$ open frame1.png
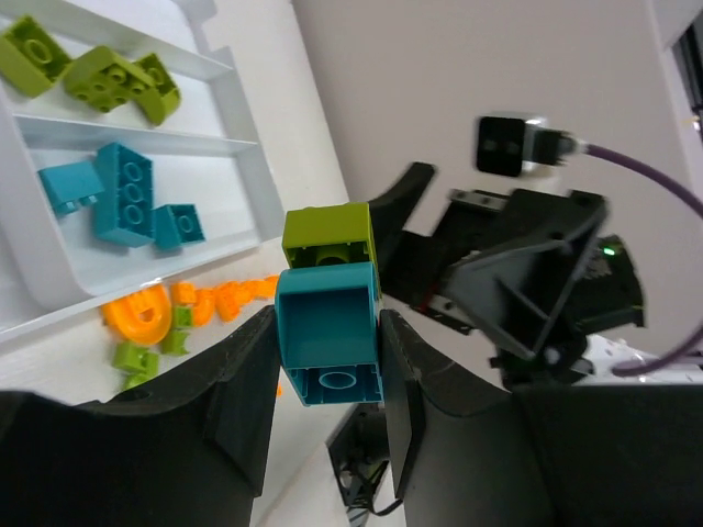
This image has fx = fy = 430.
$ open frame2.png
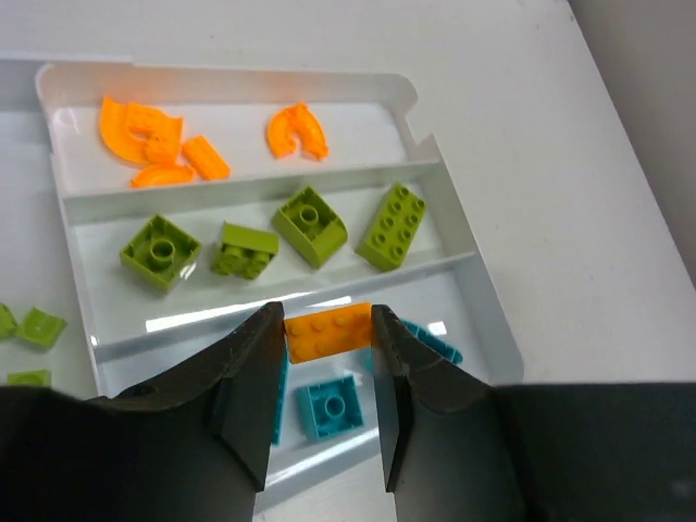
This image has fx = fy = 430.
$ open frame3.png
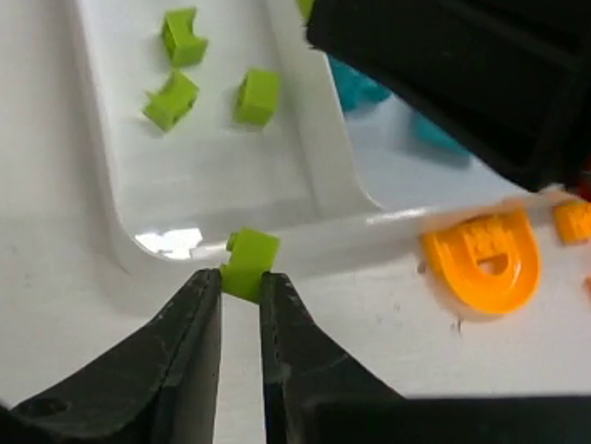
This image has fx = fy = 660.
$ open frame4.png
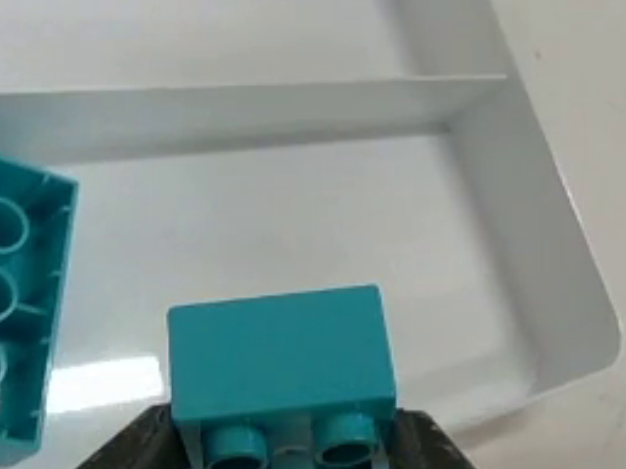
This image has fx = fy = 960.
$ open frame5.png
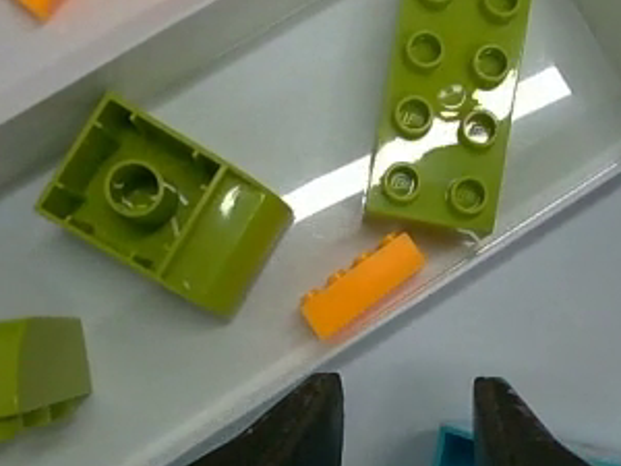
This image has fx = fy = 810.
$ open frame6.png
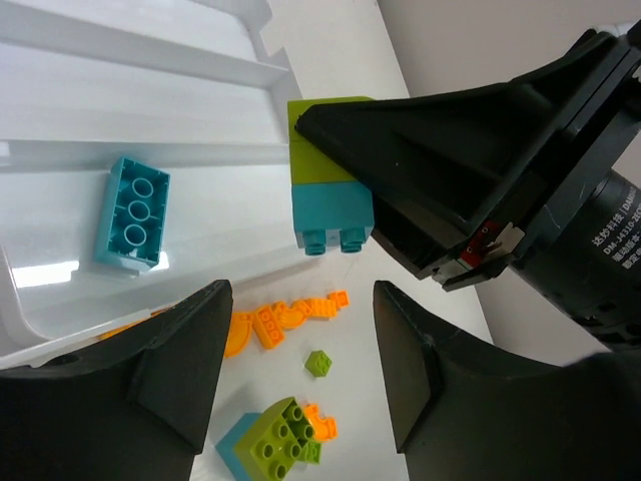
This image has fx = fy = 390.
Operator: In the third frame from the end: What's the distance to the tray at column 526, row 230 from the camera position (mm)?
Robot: 320
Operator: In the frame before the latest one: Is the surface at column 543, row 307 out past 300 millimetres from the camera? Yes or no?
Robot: no
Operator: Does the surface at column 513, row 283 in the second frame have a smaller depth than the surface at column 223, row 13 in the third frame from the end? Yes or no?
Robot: no
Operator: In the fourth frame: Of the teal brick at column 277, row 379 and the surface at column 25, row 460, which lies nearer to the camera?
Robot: teal brick at column 277, row 379
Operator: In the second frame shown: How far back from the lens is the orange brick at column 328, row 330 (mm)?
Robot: 150
